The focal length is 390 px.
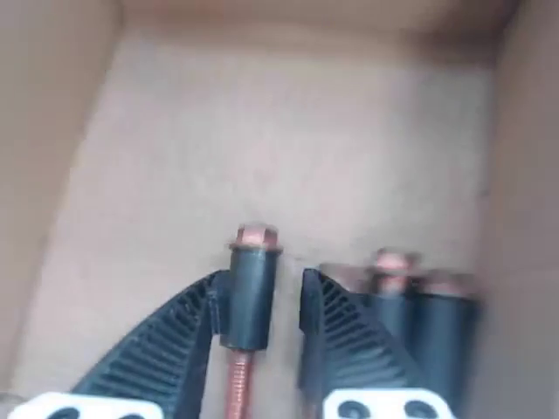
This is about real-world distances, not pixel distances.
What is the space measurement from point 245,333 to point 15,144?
11.7 cm

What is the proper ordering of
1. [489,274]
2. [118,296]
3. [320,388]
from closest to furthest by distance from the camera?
1. [320,388]
2. [489,274]
3. [118,296]

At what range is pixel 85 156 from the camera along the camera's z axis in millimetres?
190

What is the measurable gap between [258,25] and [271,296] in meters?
0.128

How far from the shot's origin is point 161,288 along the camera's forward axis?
17.3 cm

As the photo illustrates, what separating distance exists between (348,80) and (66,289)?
160 mm

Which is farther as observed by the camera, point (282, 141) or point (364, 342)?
point (282, 141)

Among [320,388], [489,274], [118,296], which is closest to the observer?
[320,388]

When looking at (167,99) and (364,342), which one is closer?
(364,342)

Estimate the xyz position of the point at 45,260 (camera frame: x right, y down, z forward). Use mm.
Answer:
(-109, 23, 180)

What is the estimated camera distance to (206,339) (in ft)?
0.362

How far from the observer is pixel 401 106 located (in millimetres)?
178

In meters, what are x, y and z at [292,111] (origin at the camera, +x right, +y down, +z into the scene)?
(0.003, -0.046, 0.183)

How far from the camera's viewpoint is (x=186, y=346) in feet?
0.307

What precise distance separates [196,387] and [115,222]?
111 mm

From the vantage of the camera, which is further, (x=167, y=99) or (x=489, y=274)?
(x=167, y=99)

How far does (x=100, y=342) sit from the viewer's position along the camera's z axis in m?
0.173

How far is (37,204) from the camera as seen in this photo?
0.170m

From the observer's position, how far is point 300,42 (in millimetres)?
189

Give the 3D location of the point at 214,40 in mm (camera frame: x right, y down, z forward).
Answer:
(-35, -84, 196)

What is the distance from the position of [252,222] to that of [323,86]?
2.81 inches

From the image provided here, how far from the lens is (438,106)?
176 millimetres

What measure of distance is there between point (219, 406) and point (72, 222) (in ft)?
0.348
